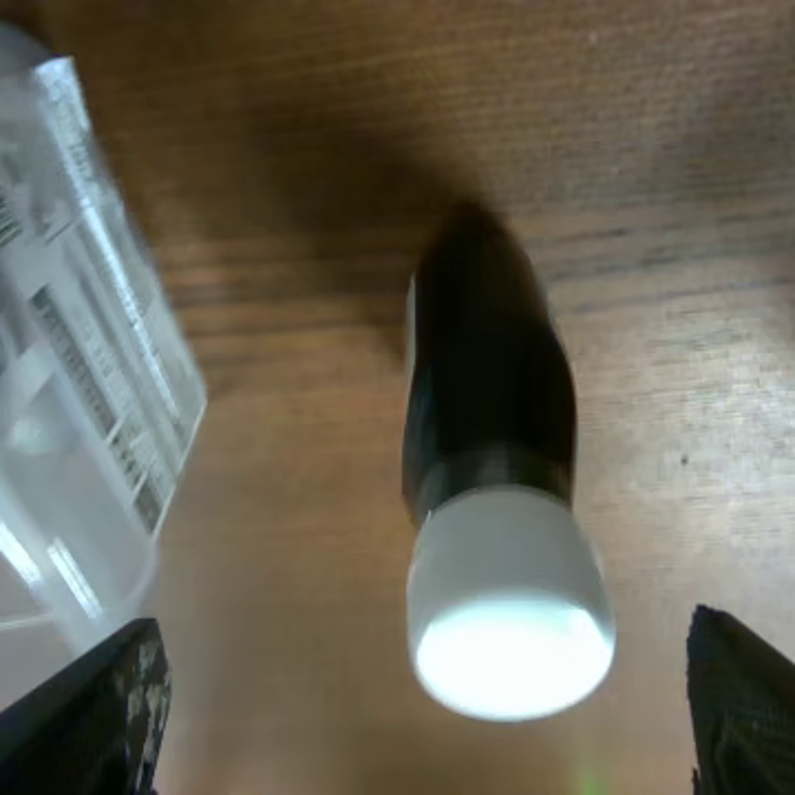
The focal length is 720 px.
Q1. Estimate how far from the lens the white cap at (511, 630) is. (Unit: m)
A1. 0.098m

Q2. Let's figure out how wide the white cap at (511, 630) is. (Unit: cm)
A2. 2.8cm

